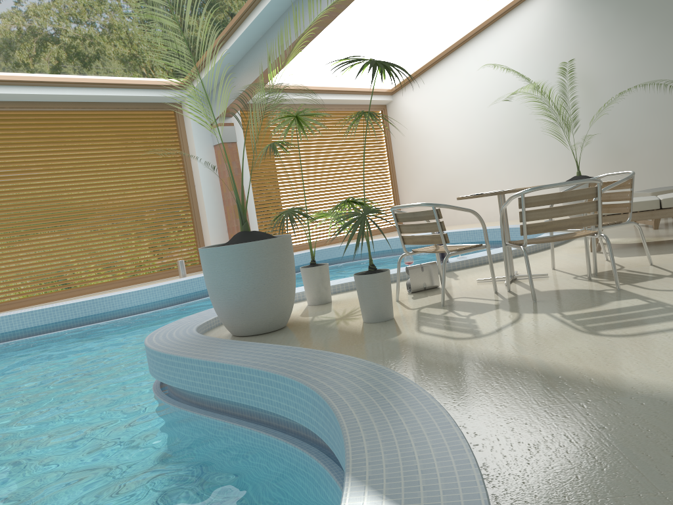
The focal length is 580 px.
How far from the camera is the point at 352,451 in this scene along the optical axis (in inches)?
66.9

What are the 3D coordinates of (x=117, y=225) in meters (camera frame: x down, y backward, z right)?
(-0.44, -9.74, -3.66)

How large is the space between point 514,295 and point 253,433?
6.92 feet

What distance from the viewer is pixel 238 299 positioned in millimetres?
3871

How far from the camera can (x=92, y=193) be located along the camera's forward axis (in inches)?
373

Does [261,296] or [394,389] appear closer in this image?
[394,389]

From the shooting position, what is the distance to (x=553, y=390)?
216 cm

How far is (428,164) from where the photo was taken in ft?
43.3

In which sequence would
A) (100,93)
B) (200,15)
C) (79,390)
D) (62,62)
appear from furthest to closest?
(200,15) → (62,62) → (100,93) → (79,390)

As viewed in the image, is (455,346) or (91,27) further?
(91,27)

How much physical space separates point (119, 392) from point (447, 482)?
3.17m

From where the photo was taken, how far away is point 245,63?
9.35 metres

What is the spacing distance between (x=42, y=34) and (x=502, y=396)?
18.6m

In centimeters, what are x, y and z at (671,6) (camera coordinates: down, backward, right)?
(-387, -919, 528)

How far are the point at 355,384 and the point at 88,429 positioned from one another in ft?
6.11

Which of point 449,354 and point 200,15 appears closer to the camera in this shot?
point 449,354

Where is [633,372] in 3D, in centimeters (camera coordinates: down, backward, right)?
(46, -223, 114)

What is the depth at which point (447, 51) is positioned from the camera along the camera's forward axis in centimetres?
1220

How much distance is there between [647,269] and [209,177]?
7.72 m

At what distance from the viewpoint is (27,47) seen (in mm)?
16639

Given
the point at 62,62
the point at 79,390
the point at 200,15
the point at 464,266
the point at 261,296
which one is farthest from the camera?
the point at 200,15

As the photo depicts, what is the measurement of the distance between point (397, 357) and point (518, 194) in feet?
4.95

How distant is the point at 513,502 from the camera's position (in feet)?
4.76
